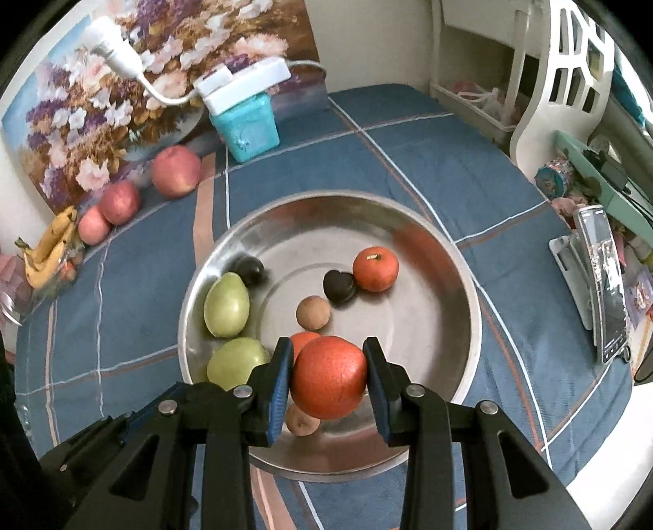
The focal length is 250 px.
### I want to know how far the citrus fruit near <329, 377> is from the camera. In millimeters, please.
95 millimetres

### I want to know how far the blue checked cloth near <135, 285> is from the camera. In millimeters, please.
248 millimetres

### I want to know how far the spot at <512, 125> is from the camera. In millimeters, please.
280 millimetres

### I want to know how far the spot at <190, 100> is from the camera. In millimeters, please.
270 millimetres

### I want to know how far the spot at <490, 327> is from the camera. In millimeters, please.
176 millimetres

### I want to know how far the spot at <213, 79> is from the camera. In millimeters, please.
204 millimetres

